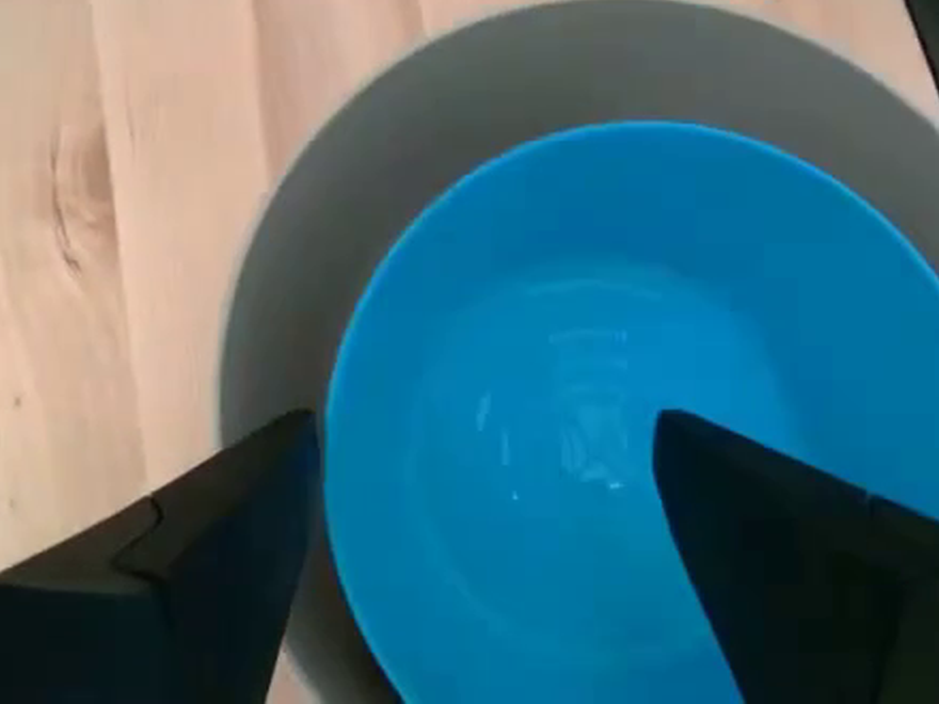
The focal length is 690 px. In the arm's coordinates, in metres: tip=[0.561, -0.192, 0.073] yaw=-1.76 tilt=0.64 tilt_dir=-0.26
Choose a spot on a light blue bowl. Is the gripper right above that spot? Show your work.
Light blue bowl: pixel (658, 382)
Going straight down, the gripper lands at: (457, 478)
Gap right in the image ≈ 0.054 m
Gap up in the image ≈ 0.026 m
Image right, in the arm's axes = (cos(yaw), sin(yaw)) = (cos(-1.76), sin(-1.76)) = (-0.188, -0.982)
Image up, in the arm's axes = (-sin(yaw), cos(yaw)) = (0.982, -0.188)
Move = gap right · image right + gap up · image up = 0.054 · (-0.188, -0.982) + 0.026 · (0.982, -0.188) = (0.015, -0.058) m
Goal = tip + move = (0.561, -0.192) + (0.015, -0.058) = (0.576, -0.250) m
Length of the move = √(0.015² + (-0.058)²) = 0.060 m
Lined up (within 0.02 m)? 0.060 ≥ 0.02, so no
